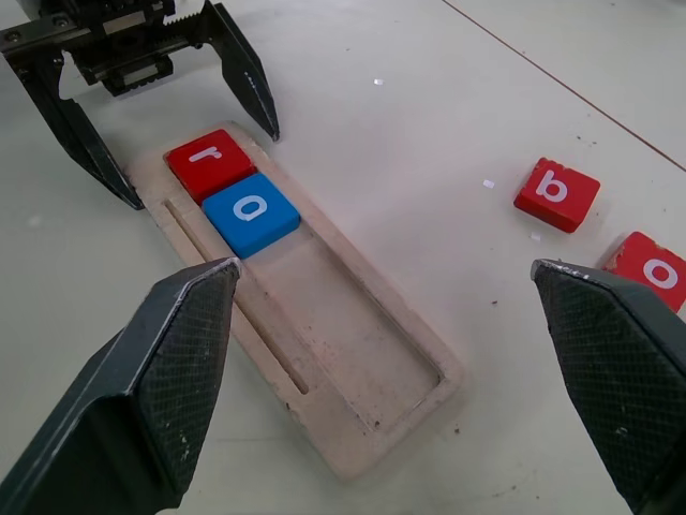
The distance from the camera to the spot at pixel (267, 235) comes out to 17.3 cm.
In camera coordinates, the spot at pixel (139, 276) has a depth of 17.0 cm.
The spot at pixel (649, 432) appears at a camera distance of 6.4 cm.
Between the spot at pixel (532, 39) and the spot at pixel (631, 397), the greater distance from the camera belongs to the spot at pixel (532, 39).
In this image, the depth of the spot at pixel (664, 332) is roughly 6.5 cm.
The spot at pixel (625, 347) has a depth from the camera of 7.0 cm.
